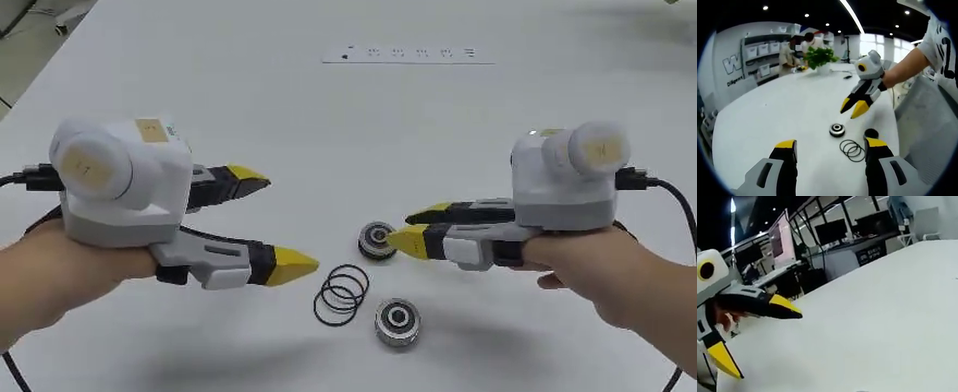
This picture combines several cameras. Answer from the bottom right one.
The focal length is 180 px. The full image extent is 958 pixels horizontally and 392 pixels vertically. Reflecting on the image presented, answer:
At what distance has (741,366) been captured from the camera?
0.335 m

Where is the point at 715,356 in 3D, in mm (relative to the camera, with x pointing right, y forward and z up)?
(-115, 147, -57)

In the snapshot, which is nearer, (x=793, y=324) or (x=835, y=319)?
(x=835, y=319)

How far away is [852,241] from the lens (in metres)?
2.277

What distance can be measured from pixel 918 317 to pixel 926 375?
0.431 feet

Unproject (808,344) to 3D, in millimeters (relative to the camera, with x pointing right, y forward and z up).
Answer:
(-35, 325, -93)

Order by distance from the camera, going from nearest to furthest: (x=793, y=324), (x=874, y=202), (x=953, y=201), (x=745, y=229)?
(x=793, y=324)
(x=745, y=229)
(x=953, y=201)
(x=874, y=202)

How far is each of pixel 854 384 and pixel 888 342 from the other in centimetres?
8.6

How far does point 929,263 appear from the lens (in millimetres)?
531

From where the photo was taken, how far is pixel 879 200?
10.012 ft

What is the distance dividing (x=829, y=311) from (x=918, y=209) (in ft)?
7.413

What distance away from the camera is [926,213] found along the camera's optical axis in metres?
1.868

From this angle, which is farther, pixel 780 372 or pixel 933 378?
pixel 780 372

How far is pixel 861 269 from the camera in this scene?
0.725 metres

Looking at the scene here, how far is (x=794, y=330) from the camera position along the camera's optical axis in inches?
16.01

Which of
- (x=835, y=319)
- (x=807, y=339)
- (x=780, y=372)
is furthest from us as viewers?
(x=835, y=319)

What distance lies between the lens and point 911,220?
2028 millimetres

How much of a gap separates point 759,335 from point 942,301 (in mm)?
456

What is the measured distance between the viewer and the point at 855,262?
2055 mm

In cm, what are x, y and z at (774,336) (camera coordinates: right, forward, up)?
(-13.3, 42.1, -10.2)

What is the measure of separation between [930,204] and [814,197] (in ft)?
9.814

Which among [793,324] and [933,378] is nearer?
[933,378]

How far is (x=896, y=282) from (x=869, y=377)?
1.069ft
